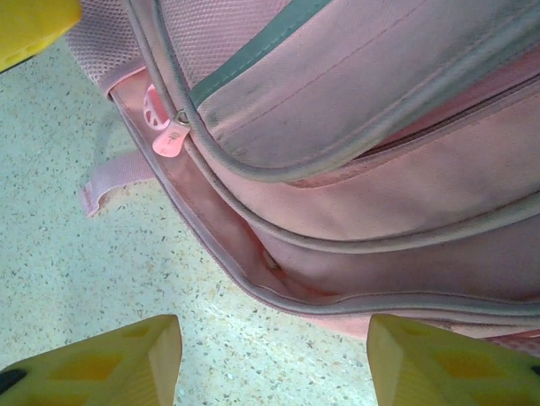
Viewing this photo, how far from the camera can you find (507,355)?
67 mm

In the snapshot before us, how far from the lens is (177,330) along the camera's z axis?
0.303ft

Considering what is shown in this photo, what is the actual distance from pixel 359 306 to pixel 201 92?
10.6cm

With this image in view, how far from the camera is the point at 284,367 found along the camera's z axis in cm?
21.2

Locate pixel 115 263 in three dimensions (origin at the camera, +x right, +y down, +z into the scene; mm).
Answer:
(-120, 47, 266)

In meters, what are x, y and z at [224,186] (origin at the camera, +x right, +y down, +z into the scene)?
(-0.021, -0.008, 0.162)

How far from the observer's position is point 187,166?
18.4 centimetres

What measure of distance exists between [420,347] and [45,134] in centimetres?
34.2

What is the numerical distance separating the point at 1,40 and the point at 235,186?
116 millimetres

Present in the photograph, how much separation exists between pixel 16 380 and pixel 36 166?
0.304m

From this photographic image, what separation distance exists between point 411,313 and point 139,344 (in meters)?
0.094

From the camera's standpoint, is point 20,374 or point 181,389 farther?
point 181,389

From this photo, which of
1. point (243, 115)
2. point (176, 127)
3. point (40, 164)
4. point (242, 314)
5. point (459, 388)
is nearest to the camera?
point (459, 388)

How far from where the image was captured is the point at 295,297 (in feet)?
0.482

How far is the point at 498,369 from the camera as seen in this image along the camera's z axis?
0.063m

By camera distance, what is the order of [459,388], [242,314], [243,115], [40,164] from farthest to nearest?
[40,164]
[242,314]
[243,115]
[459,388]

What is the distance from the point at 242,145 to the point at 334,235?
51 millimetres

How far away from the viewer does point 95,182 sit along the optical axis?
27.9 centimetres

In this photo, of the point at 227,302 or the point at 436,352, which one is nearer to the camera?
the point at 436,352

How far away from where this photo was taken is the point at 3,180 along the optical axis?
0.324 meters

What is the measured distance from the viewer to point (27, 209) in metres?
0.309

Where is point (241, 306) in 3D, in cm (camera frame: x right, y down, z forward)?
(-1.9, 6.7, 22.5)

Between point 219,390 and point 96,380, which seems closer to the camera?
point 96,380
